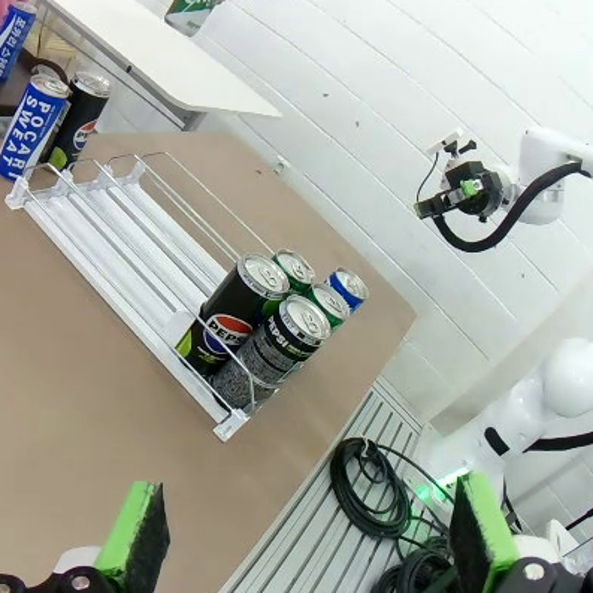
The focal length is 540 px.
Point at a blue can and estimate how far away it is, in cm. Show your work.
Location: (344, 281)
Edges: (336, 270), (362, 302)
Apparent size = sqrt((362 - 336)^2 + (302 - 270)^2) = 41 px
Physical size: about 4.9 cm
Distance from the camera = focal length * physical size / apparent size = 540 * 4.9 / 41 = 64.5 cm
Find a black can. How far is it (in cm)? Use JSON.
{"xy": [251, 292], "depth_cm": 49.8}
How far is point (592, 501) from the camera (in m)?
1.763
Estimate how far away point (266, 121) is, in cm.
207.5
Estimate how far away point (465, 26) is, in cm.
156.3
